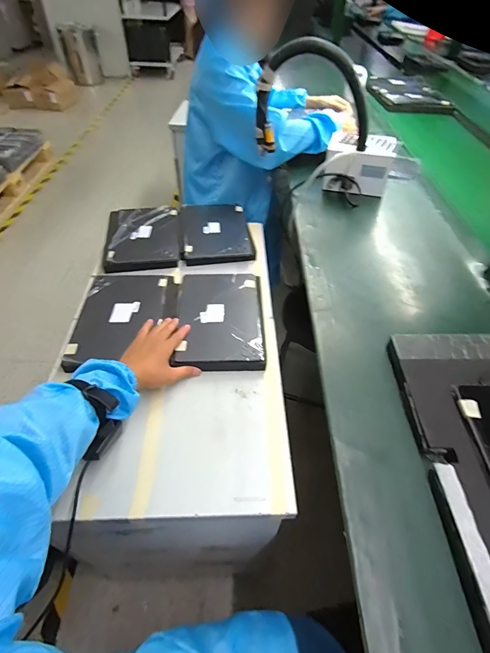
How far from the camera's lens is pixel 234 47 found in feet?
3.375

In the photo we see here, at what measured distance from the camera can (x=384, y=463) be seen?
0.430 metres

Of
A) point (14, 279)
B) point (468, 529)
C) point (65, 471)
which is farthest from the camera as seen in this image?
point (14, 279)

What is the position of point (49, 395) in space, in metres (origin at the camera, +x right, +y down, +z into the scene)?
(-0.249, 0.088, 0.449)

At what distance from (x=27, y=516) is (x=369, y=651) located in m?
0.343

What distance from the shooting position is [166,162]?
2030 mm

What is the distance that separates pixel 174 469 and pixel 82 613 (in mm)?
638

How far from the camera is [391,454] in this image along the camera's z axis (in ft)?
1.434

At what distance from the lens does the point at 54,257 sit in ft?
5.807

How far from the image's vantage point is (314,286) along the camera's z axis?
2.215 ft

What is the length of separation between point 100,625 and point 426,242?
3.860 feet

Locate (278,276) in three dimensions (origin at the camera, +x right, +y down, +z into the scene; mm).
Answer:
(129, -196, 1370)

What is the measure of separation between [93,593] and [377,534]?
0.848 m

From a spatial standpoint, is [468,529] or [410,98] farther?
[410,98]

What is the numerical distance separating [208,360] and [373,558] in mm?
401

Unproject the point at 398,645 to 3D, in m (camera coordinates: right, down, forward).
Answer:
(0.146, 0.303, 0.334)

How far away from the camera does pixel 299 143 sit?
0.966 m

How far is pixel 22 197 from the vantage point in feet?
6.921

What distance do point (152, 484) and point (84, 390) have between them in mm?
182

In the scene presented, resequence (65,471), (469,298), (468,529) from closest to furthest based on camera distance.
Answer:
(468,529) < (65,471) < (469,298)

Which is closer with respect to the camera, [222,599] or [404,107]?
[222,599]

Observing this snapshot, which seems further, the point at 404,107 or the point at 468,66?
the point at 468,66

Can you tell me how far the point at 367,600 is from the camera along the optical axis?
0.359m
